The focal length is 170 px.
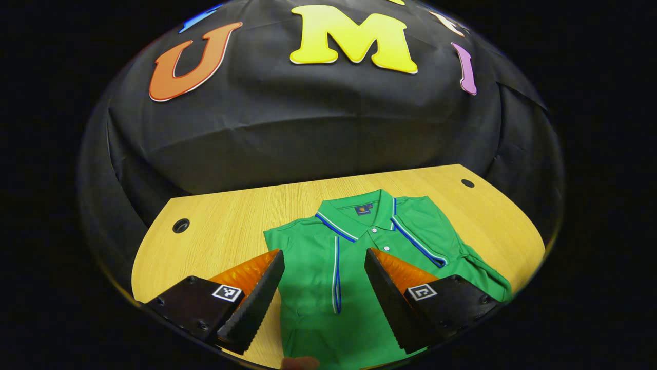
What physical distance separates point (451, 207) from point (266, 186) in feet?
1.498

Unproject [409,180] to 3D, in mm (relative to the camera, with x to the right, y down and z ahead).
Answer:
(220, -22, 399)

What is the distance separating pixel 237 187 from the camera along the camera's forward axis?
38.4 centimetres

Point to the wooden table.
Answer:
(231, 216)

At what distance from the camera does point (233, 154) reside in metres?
0.335

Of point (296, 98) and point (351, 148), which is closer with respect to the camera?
point (296, 98)

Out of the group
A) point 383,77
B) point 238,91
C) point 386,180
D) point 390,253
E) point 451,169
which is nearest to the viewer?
point 390,253

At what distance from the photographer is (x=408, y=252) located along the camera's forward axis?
0.205m

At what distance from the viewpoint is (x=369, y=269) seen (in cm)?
12.3

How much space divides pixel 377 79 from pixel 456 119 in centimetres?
34.0

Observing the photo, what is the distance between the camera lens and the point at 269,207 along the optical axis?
320 millimetres

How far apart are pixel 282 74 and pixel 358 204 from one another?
35.0 centimetres

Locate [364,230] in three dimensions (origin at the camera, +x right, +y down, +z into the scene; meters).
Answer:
(0.060, 0.079, 0.252)

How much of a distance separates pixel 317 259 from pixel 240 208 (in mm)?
210

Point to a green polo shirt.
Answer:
(359,257)

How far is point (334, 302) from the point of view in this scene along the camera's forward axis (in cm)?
15.0

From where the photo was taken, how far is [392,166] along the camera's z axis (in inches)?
17.48

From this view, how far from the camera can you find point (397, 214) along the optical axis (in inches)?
11.02

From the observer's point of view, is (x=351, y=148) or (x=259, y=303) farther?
(x=351, y=148)
